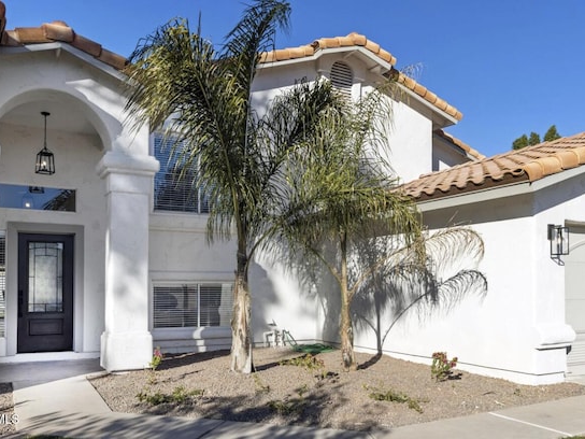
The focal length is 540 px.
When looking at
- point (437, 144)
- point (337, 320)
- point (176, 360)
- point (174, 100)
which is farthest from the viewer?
point (437, 144)

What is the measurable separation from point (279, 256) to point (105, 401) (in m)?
5.51

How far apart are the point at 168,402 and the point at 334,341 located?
17.6 ft

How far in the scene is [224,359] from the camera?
9431 mm

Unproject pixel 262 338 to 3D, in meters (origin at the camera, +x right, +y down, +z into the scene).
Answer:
(-0.62, 2.49, 11.36)

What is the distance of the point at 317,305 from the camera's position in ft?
38.9

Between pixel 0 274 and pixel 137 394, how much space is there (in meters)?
4.69

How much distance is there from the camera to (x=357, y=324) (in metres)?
10.9

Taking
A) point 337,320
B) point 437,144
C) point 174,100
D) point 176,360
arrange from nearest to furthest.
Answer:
point 174,100 → point 176,360 → point 337,320 → point 437,144

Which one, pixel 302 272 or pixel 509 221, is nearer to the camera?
pixel 509 221

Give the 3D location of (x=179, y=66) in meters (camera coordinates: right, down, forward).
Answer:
(-1.49, -2.01, 7.10)

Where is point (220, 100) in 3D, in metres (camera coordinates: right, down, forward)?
(-0.97, -1.61, 7.35)

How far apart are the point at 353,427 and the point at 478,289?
3659 mm

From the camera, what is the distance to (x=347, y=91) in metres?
12.7

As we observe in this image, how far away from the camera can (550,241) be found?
7.88 metres

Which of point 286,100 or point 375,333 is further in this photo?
point 375,333

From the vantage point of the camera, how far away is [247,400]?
263 inches

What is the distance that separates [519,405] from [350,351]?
98.4 inches

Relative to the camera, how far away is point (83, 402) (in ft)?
22.0

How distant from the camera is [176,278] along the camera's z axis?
10.8 m

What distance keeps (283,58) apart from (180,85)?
4965 millimetres

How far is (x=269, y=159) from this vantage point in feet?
26.3
